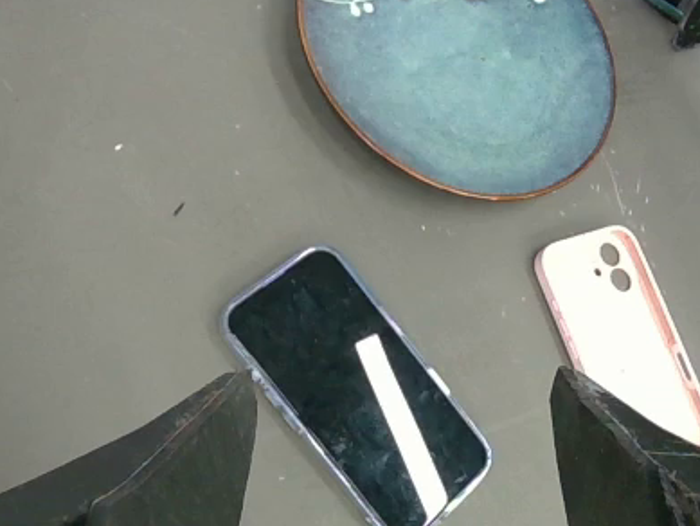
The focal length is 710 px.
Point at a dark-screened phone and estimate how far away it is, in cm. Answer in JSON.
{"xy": [357, 393], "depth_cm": 35.3}
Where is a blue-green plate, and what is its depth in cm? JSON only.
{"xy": [456, 42], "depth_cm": 44.0}
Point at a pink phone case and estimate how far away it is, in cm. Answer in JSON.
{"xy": [625, 334], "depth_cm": 43.5}
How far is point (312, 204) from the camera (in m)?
0.384
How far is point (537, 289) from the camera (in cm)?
42.1
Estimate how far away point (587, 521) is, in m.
0.121
